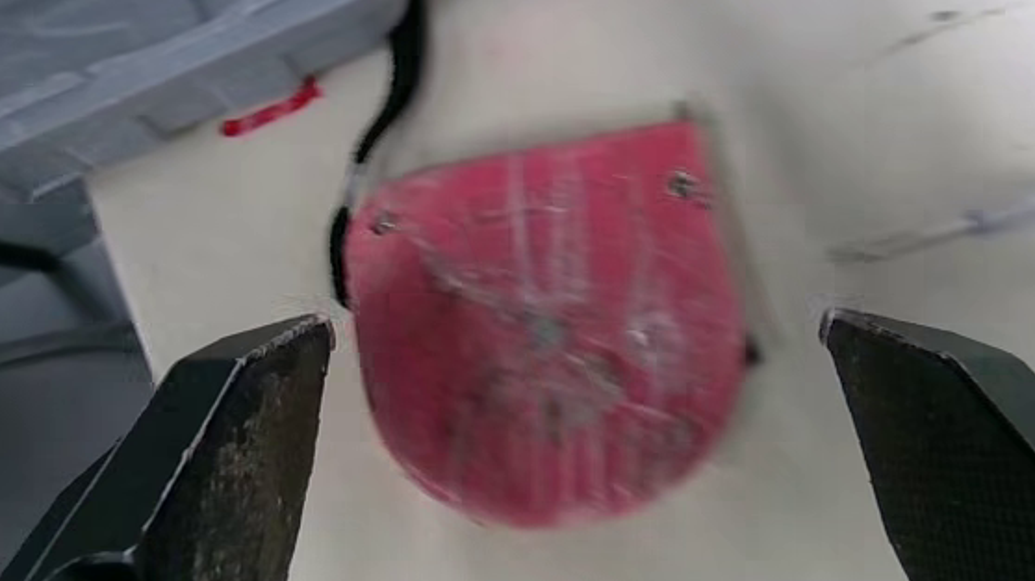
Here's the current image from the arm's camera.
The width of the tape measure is 5.8 centimeters.
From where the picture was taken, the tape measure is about 10.7 centimeters away.
